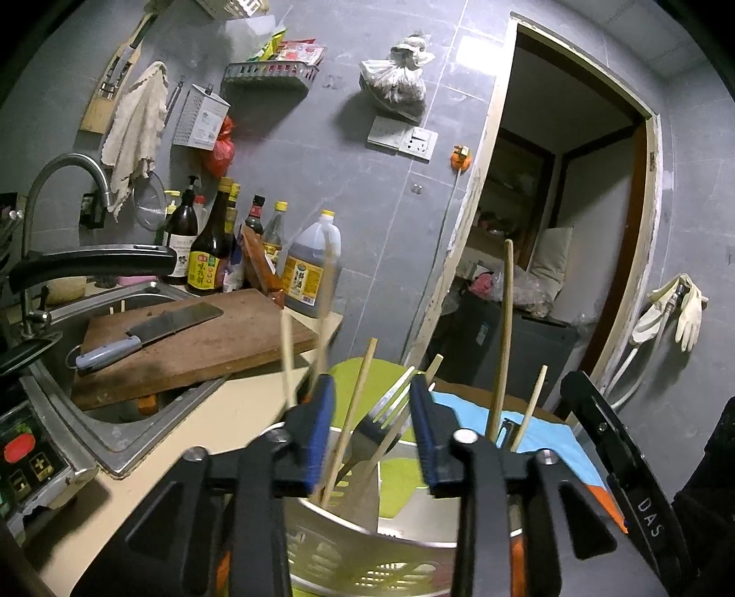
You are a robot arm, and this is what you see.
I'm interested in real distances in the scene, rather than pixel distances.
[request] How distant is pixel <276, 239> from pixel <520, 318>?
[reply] 0.987 m
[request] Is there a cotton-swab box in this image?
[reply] No
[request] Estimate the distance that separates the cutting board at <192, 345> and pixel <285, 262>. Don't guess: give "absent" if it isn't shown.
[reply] 0.382 m
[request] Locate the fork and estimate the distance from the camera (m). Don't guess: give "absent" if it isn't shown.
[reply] <391, 409>, 0.159 m
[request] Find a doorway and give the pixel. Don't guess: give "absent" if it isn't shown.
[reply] <551, 257>
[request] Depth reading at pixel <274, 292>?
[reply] 0.607 m
